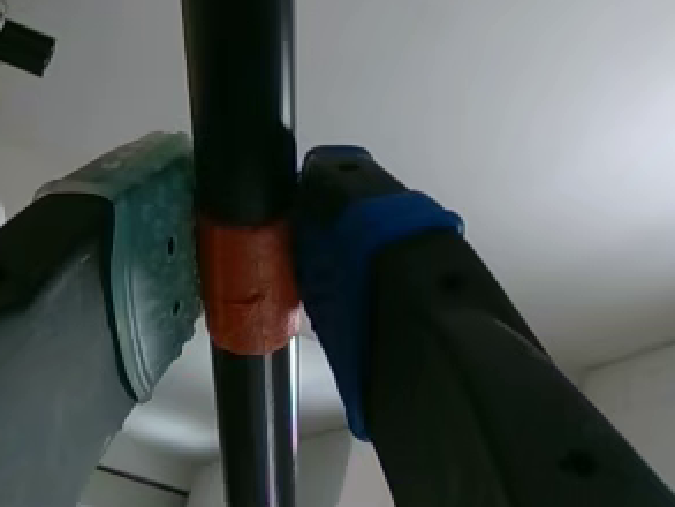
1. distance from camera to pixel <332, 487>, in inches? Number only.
103.0
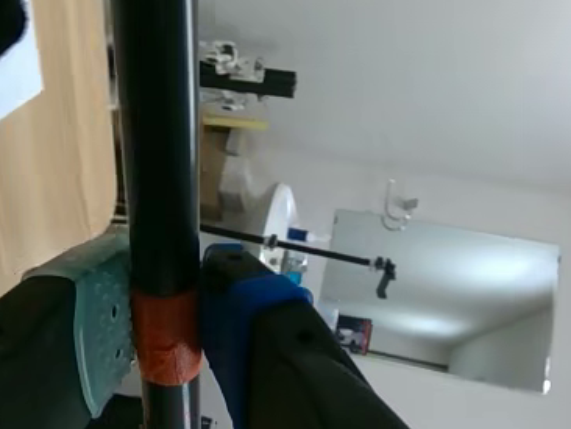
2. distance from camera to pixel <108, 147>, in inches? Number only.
26.2
